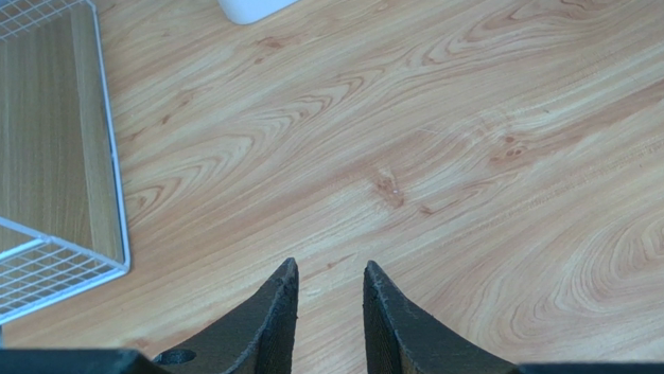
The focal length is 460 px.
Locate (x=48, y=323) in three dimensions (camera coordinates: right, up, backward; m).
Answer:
(-0.220, -0.106, -0.346)

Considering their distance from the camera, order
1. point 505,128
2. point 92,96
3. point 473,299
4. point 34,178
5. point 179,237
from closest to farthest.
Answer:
point 473,299 → point 505,128 → point 179,237 → point 34,178 → point 92,96

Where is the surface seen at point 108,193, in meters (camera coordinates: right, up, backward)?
(-0.181, -0.006, -0.371)

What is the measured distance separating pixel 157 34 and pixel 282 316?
42.5 centimetres

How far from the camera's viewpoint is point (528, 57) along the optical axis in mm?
348

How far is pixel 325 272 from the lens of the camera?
31.3 cm

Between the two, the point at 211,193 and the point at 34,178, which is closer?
the point at 211,193

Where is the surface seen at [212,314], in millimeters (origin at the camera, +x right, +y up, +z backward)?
(-85, -90, -319)

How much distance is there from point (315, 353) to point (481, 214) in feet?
0.47

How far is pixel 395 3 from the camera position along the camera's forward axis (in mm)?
400

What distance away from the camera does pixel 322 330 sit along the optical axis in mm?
297

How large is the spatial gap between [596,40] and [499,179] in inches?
5.25

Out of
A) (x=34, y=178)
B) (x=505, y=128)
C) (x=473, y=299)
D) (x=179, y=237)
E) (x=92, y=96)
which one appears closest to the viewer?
(x=473, y=299)

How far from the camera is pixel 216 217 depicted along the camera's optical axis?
35.1 centimetres

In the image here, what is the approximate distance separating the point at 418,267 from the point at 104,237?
0.787 ft

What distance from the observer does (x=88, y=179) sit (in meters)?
0.38

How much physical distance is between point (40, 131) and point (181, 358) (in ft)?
1.40

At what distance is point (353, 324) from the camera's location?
0.962 ft

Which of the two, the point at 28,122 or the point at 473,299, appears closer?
the point at 473,299

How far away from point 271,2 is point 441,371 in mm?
408

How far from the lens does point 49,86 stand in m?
0.44

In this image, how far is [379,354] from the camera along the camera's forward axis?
96mm

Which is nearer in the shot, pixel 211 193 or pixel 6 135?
pixel 211 193
